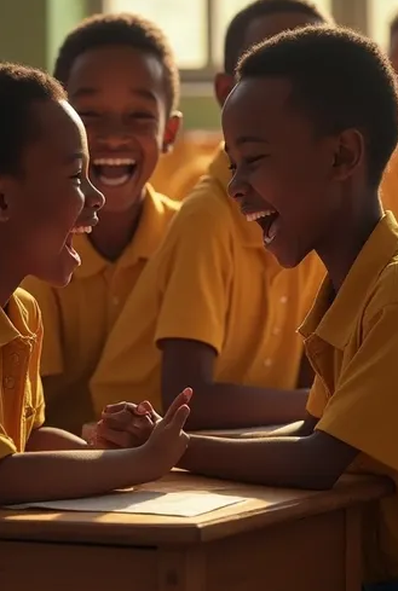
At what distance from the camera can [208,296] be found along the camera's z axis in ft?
9.64

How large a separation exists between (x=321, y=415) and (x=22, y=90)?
621 mm

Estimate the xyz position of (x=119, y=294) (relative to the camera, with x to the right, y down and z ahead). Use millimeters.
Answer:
(-152, -2, 3192)

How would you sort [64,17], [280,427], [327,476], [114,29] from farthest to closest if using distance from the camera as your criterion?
[64,17] → [114,29] → [280,427] → [327,476]

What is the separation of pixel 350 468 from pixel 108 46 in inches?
53.9

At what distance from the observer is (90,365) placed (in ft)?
10.5

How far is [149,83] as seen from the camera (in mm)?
3272

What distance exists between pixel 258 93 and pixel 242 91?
3 centimetres

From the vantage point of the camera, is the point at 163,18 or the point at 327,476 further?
the point at 163,18

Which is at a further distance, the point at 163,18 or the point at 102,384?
the point at 163,18

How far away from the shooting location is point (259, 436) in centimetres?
232

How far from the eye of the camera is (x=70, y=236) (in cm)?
236

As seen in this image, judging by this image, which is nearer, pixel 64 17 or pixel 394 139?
pixel 394 139

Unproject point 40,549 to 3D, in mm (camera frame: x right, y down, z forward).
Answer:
(-172, 275, 1821)

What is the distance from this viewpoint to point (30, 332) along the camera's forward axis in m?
2.31

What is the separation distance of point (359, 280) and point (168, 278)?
0.87 m

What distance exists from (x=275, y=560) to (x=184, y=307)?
3.36 ft

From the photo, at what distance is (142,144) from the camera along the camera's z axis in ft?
10.7

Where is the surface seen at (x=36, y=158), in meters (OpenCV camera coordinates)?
(-0.22, -0.18, 2.25)

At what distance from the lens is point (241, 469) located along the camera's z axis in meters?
2.09

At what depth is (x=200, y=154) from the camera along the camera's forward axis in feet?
19.1

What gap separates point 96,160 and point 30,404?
91cm

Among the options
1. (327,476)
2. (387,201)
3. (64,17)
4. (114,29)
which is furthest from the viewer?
(64,17)
